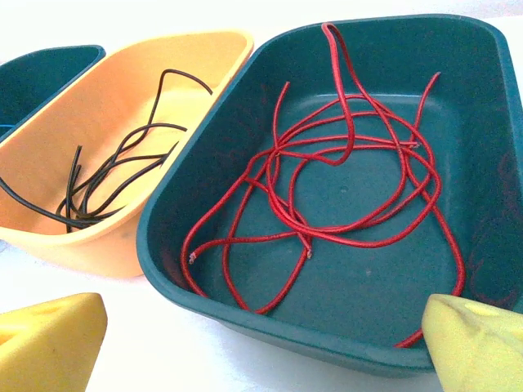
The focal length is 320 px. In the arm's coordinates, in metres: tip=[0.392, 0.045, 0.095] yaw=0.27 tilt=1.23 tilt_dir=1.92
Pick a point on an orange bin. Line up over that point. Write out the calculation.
Orange bin: pixel (122, 245)
Spot straight below the gripper: (274, 332)
Error right in the picture ≈ -0.086 m
Error up in the picture ≈ 0.059 m
Picture right, in the arm's axes = (cos(yaw), sin(yaw)) = (cos(0.27), sin(0.27)) = (0.964, 0.267)
Picture up, in the arm's axes = (-sin(yaw), cos(yaw)) = (-0.267, 0.964)
Move = error right × picture right + error up × picture up = -0.086 × (0.964, 0.267) + 0.059 × (-0.267, 0.964) = (-0.099, 0.034) m
New position = tip + move = (0.392, 0.045) + (-0.099, 0.034) = (0.293, 0.079) m
Distance to move = √((-0.099)² + 0.034²) = 0.105 m
Lined up before moving (within 0.02 m)? 0.105 ≥ 0.02, so no
